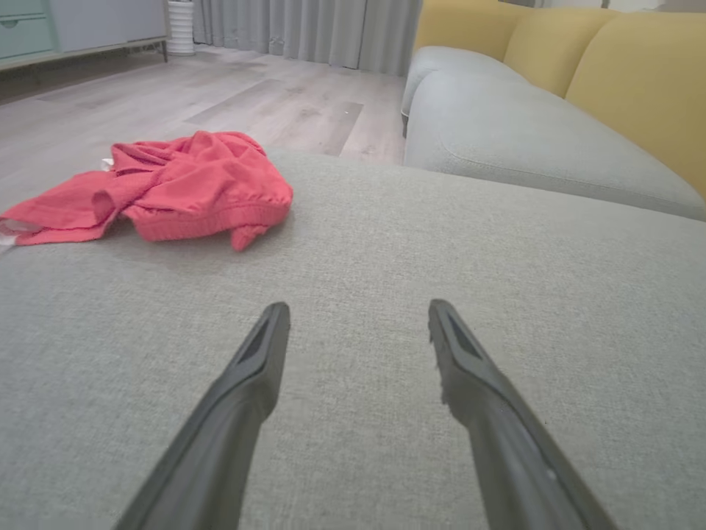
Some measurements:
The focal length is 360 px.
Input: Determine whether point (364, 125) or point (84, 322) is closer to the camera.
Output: point (84, 322)
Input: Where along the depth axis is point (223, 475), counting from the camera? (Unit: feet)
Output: 0.2
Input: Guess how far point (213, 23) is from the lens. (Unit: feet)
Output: 11.6
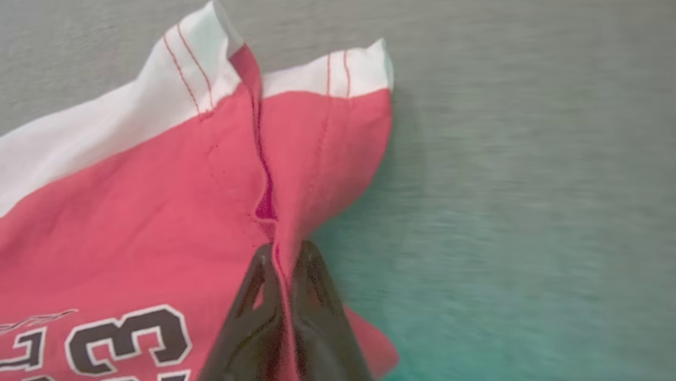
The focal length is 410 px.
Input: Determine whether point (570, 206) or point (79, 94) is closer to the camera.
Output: point (570, 206)
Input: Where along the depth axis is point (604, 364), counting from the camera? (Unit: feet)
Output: 0.3
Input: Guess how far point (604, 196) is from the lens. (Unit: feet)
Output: 0.4
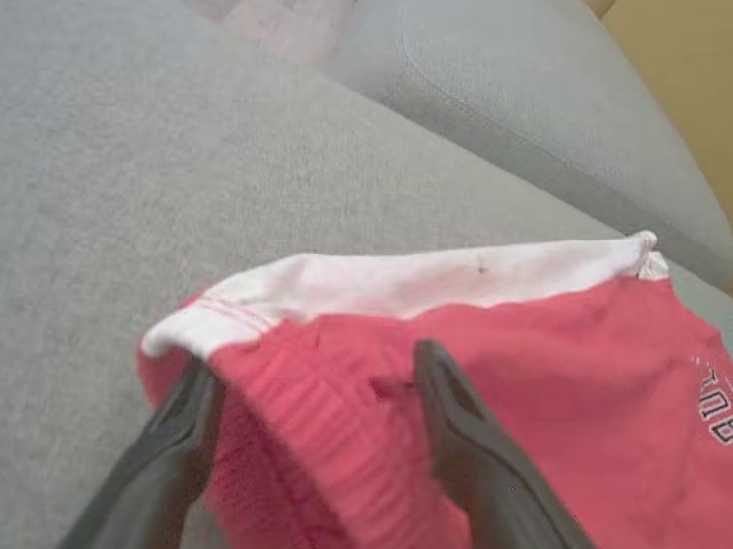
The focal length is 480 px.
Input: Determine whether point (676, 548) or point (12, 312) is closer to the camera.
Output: point (12, 312)
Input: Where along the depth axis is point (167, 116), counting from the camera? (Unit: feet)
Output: 0.7
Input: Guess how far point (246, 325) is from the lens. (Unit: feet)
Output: 0.3
